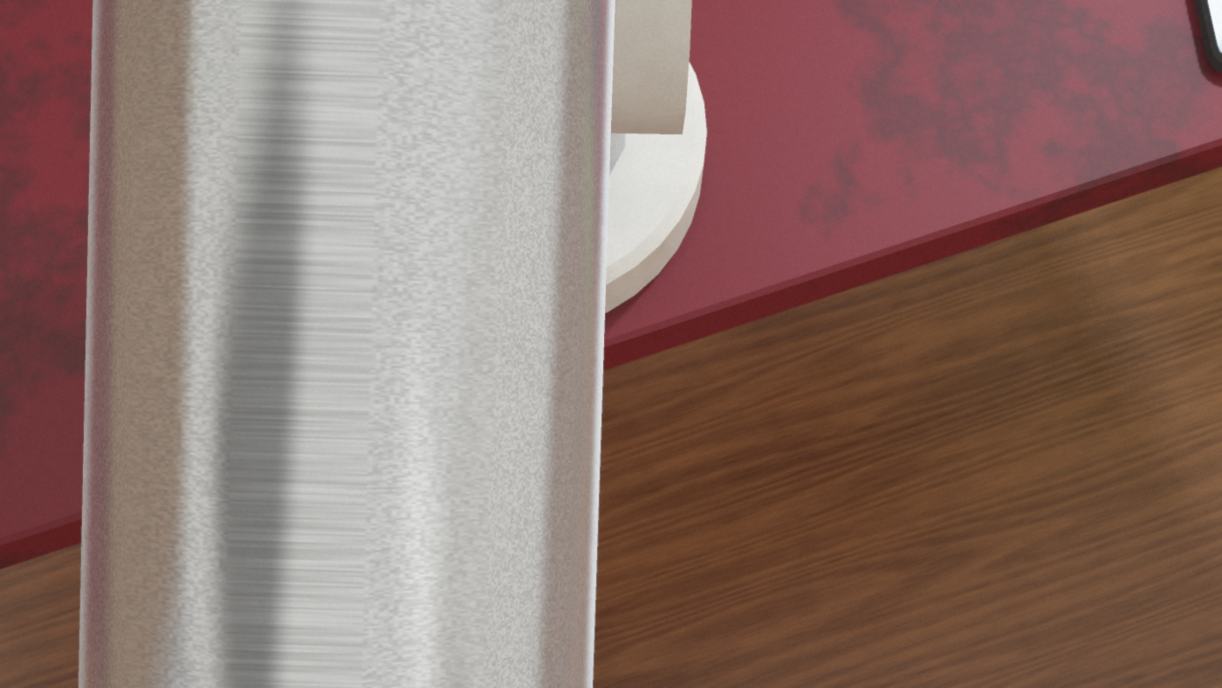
Question: What is the distance between the camera and the spot at pixel (683, 388)? Answer in a sentence.
Answer: From the viewpoint of this photo, the spot at pixel (683, 388) is 4.6 feet away.

Question: The spot at pixel (122, 128) and the spot at pixel (1046, 438): which is further from the camera? Answer in a sentence.
Answer: Depth comparison of the spot at pixel (122, 128) and the spot at pixel (1046, 438): the farther is the spot at pixel (1046, 438).

Question: the depth at the spot at pixel (611, 423)? Answer in a sentence.
Answer: The camera sees the spot at pixel (611, 423) at a depth of 4.5 feet.

Question: Give me the depth of the spot at pixel (1139, 14). Answer in a sentence.
Answer: Seen from the camera, the spot at pixel (1139, 14) lies at a depth of 1.9 feet.

